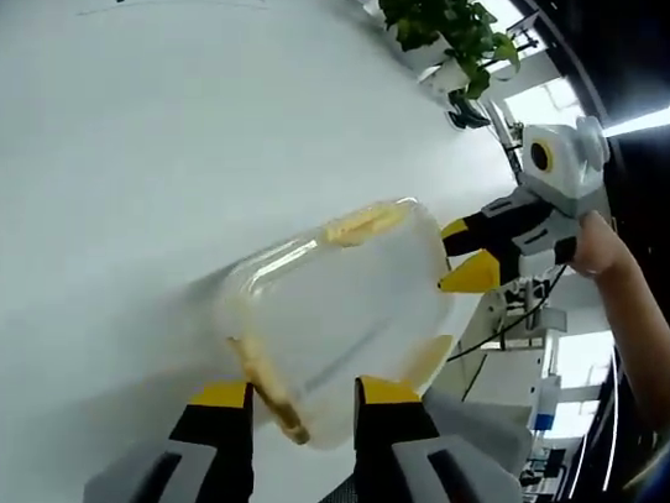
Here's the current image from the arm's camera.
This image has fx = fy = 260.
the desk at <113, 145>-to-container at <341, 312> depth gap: 9.3 cm
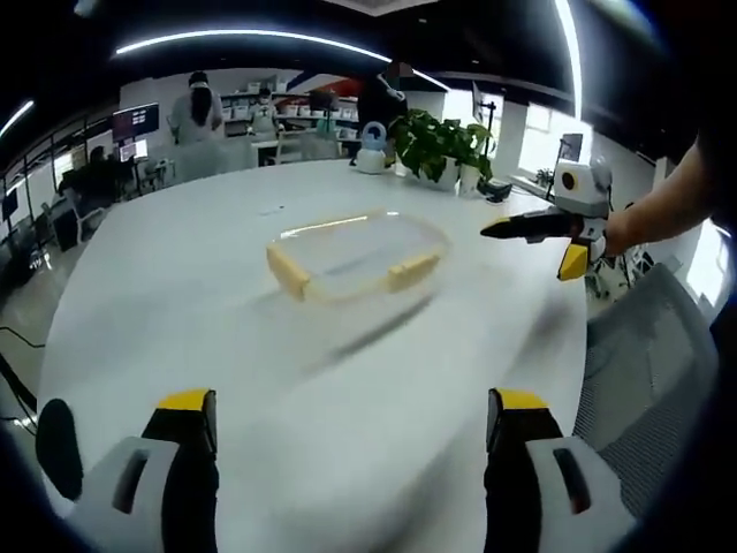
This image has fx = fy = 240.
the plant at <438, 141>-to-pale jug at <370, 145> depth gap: 19.9 cm
